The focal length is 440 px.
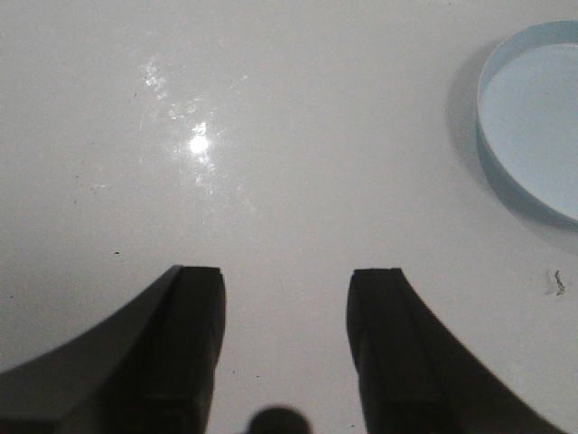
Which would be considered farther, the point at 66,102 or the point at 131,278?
the point at 66,102

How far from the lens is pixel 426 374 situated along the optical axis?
7.7cm

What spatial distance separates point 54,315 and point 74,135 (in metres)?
0.138

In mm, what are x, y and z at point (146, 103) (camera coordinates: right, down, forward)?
(-117, -76, 363)

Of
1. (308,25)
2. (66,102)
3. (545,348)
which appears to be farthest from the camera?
(308,25)

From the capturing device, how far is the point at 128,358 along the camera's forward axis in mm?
76

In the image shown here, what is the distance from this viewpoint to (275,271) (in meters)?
0.312

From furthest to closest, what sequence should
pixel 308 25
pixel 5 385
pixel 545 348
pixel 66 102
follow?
1. pixel 308 25
2. pixel 66 102
3. pixel 545 348
4. pixel 5 385

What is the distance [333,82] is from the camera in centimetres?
37.3

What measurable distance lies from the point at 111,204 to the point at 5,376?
0.903ft

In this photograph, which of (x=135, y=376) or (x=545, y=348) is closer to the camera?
(x=135, y=376)

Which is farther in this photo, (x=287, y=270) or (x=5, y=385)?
(x=287, y=270)

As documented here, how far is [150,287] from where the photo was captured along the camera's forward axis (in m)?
0.102

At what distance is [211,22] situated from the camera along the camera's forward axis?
396 mm

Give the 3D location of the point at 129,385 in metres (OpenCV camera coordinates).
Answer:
(-0.027, 0.032, 0.075)

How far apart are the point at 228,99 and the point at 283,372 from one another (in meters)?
0.214

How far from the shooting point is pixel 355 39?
1.281 ft

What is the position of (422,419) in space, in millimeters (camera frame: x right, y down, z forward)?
(21, 35, 71)

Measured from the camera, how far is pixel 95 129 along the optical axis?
354 millimetres

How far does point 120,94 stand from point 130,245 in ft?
0.428

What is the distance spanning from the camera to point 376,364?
0.270ft

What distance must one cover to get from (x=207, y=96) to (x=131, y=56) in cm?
7.8

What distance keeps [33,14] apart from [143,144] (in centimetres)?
17.2
